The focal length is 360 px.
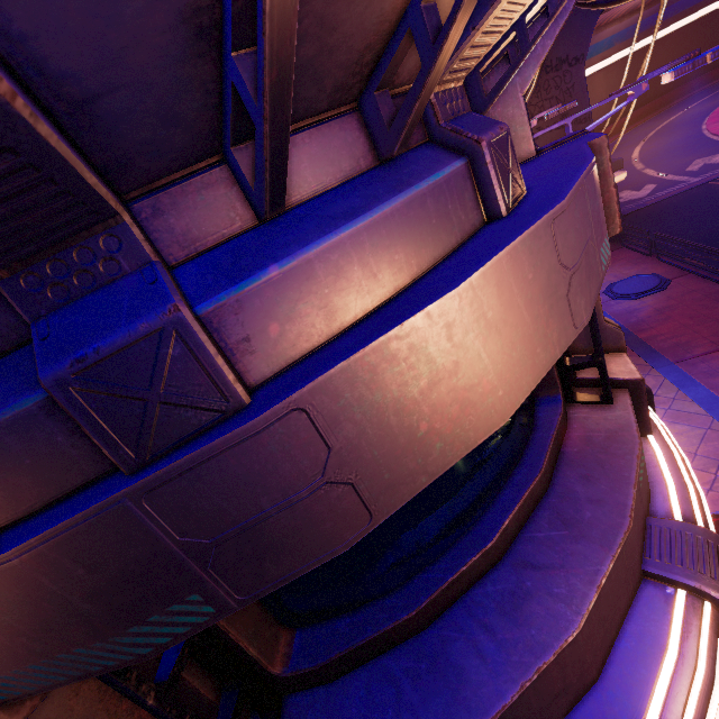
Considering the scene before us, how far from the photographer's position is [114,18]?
0.71m

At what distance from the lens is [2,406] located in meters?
1.12

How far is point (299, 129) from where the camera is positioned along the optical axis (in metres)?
1.40

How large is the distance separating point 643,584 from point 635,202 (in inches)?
1121

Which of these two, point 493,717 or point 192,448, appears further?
point 493,717

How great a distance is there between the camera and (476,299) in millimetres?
1362

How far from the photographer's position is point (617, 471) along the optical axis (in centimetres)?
290

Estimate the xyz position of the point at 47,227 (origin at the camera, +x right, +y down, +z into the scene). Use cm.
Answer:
(-86, -36, 99)

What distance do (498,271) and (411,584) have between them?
2228 mm

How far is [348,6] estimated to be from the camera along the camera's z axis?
40.9 inches

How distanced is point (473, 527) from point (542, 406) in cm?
141

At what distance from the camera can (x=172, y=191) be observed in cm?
124

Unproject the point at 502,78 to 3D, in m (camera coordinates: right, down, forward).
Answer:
(0.92, -1.80, 2.30)

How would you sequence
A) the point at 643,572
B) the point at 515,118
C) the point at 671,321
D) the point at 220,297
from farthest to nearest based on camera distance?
the point at 671,321, the point at 515,118, the point at 643,572, the point at 220,297

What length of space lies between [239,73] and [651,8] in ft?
212

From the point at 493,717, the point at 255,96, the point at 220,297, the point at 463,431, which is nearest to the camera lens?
the point at 255,96

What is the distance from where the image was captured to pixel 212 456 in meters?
1.11

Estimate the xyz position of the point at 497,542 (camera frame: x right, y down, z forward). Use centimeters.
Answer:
(98, 130, 255)

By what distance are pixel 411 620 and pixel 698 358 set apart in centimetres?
1244

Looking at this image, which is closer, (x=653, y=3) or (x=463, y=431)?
(x=463, y=431)

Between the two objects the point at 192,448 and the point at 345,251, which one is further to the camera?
the point at 345,251

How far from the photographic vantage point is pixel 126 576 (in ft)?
3.91

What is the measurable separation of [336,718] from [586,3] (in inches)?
490
